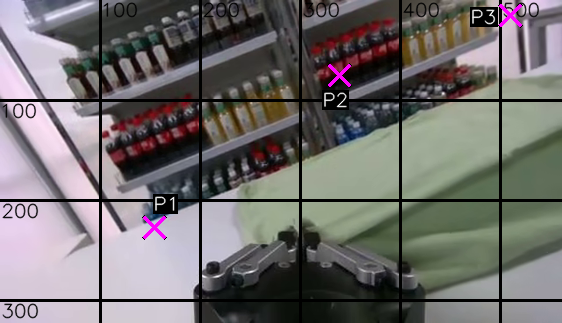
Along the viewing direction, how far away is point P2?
131.4 centimeters
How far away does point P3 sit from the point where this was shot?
128.4 centimeters
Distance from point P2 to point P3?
80.5 centimeters
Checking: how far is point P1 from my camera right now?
48.5 centimeters
